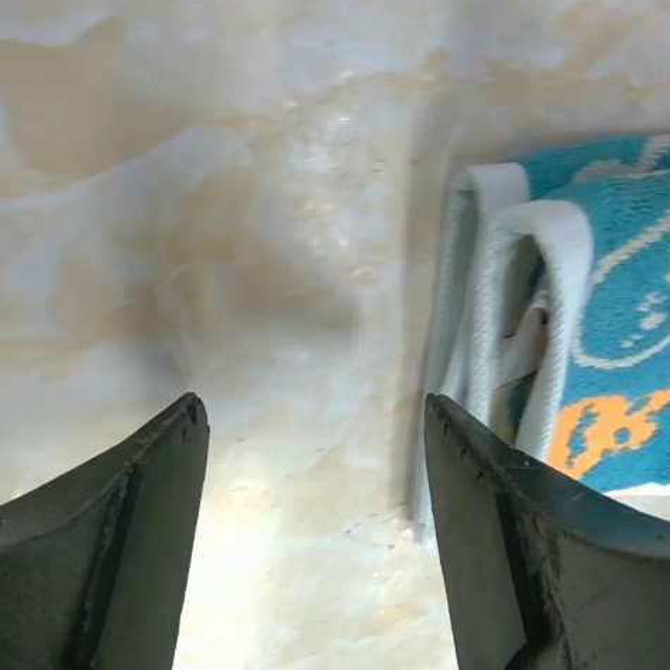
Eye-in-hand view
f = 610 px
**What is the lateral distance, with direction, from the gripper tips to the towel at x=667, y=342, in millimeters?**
For the towel at x=667, y=342: 98 mm to the right.

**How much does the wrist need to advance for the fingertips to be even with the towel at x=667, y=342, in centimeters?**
2.4 cm in the pointing direction.

